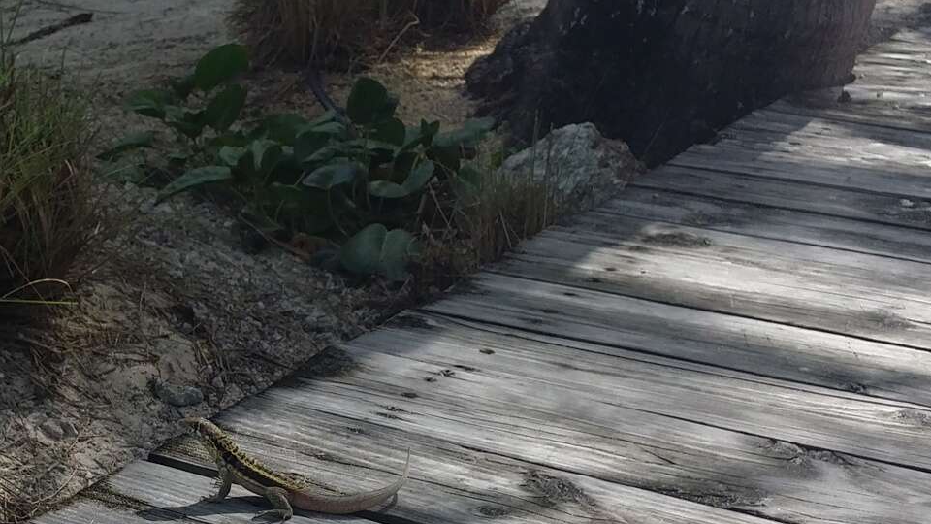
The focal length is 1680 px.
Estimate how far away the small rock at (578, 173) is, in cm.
477.7
